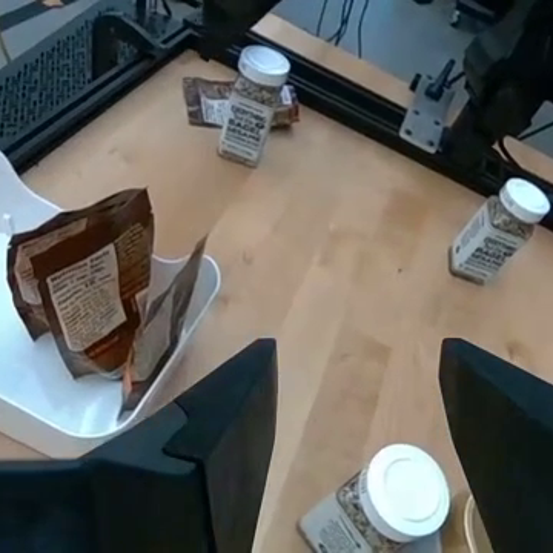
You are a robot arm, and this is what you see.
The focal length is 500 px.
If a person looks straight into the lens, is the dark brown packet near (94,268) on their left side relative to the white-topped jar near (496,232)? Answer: no
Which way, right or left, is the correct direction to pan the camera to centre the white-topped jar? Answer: right
